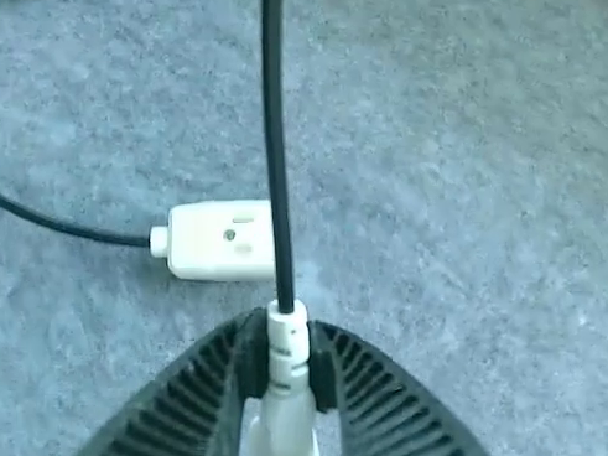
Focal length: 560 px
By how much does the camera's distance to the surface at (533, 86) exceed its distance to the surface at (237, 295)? 5 cm
